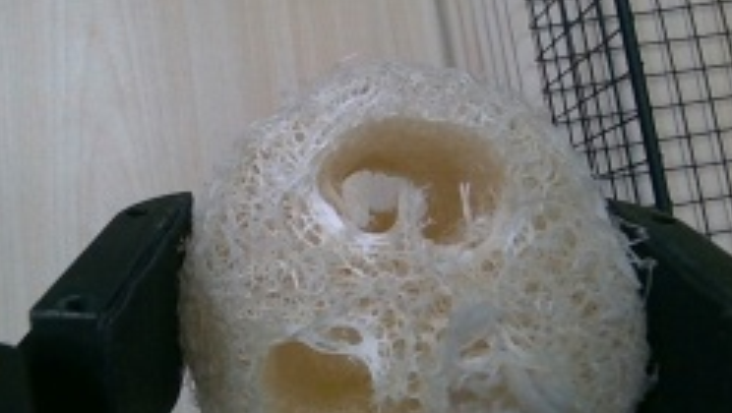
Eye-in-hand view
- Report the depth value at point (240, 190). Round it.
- about 8 cm
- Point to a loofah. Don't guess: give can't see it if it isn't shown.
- (411, 311)
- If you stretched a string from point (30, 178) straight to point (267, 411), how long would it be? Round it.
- about 21 cm
